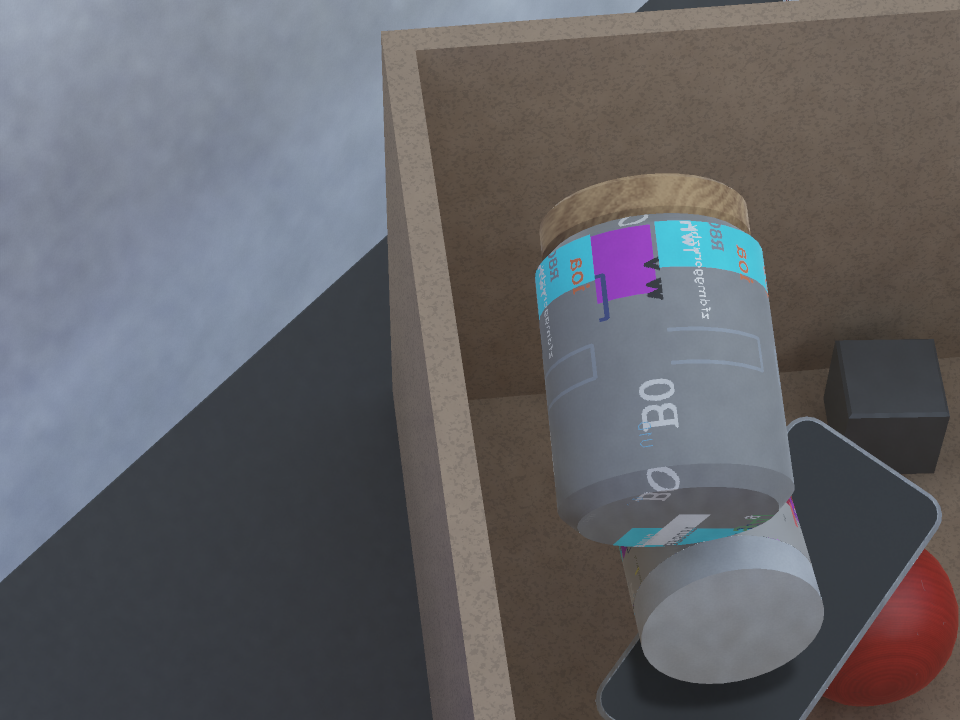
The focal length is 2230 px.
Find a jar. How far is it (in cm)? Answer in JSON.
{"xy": [660, 363], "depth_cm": 72.8}
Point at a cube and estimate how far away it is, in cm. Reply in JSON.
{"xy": [889, 400], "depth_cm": 96.4}
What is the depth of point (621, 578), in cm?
95.6
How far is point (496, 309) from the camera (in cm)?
97.1
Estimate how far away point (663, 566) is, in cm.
78.9
